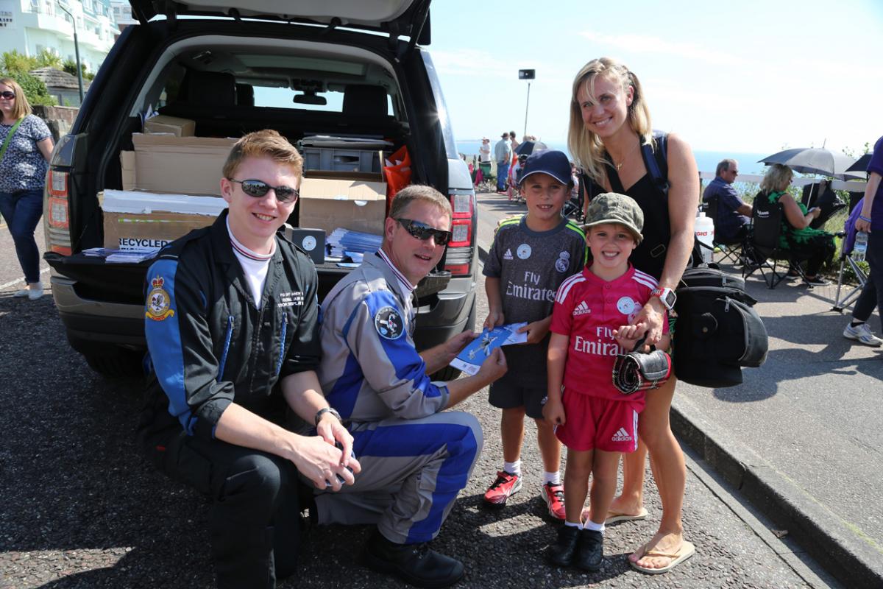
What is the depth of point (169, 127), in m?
3.860
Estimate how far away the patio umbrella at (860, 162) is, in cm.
853.9
